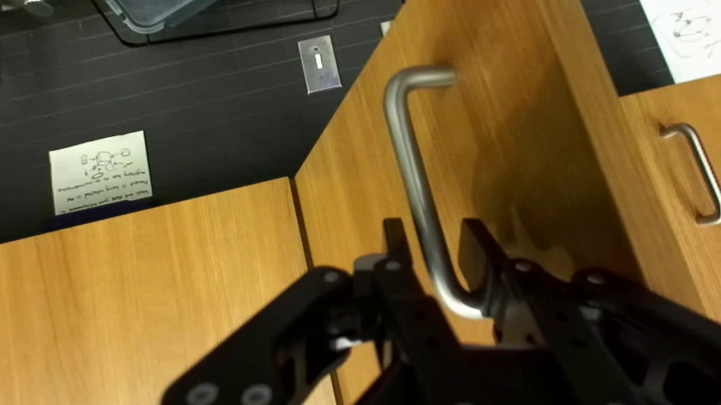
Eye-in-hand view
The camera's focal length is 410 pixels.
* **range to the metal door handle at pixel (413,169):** 156 millimetres
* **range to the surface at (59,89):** 775 millimetres
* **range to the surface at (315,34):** 809 millimetres
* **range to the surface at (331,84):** 787 millimetres
